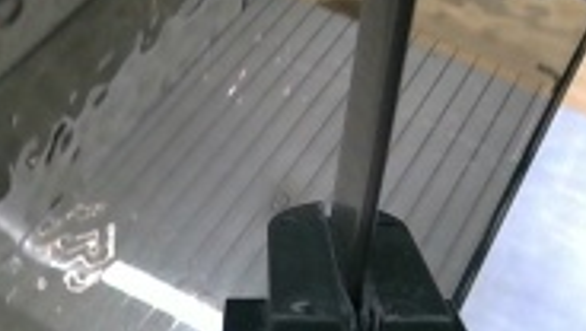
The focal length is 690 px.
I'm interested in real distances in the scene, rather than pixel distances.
As the crow flies, the spot at (x=227, y=249) to the spot at (x=71, y=186) is 0.07 m.
Taking depth into account, the spot at (x=202, y=157) and the spot at (x=160, y=122) are 0.03 m apart.
The distance between the lens and the spot at (x=160, y=122) is 0.30 m.
